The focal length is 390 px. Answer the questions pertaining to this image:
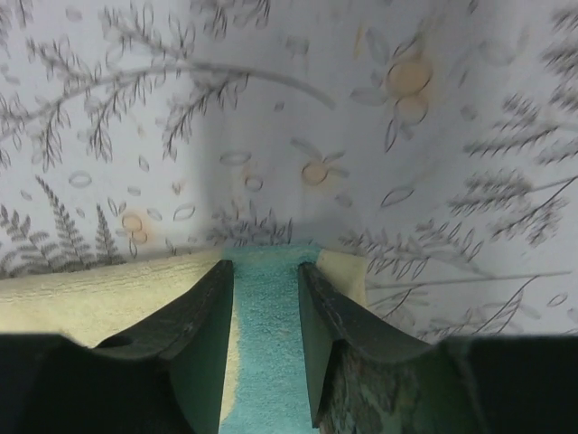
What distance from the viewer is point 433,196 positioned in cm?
13.6

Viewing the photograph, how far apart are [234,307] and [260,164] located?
2.32 inches

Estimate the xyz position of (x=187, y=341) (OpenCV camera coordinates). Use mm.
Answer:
(-19, 23, 73)

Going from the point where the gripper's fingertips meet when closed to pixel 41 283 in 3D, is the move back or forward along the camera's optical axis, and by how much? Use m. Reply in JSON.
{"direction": "forward", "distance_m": 0.025}

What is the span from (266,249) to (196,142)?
4.8cm

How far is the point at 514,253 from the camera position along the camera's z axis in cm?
14.1

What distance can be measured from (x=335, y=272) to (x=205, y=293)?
6.4cm

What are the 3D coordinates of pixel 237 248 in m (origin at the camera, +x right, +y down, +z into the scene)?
(-0.021, 0.013, 0.156)

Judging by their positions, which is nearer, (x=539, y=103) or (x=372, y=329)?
(x=372, y=329)

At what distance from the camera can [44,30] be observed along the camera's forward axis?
0.433 feet

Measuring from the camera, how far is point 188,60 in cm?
13.0

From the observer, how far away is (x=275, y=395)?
169 millimetres

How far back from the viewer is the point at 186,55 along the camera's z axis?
0.129 meters

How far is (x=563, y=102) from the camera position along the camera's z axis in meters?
0.119

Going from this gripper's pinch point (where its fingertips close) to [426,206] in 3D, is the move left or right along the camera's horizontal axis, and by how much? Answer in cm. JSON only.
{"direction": "right", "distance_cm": 5.7}

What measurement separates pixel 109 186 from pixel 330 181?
0.088 meters

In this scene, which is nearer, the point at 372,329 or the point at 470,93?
the point at 372,329

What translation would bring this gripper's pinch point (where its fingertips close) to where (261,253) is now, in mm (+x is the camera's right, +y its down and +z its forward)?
(-2, -5, 5)

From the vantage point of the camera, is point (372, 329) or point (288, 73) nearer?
point (372, 329)

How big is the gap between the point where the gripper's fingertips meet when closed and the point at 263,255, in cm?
0.7

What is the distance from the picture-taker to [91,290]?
0.549 feet

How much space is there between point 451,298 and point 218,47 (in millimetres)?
123

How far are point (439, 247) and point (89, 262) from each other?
147 millimetres

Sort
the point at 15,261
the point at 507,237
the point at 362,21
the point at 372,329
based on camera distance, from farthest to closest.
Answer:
the point at 15,261 → the point at 507,237 → the point at 362,21 → the point at 372,329

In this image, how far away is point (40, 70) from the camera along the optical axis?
13.8 centimetres

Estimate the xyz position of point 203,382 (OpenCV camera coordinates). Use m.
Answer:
(-0.018, 0.035, 0.081)

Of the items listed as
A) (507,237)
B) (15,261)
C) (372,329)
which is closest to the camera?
(372,329)
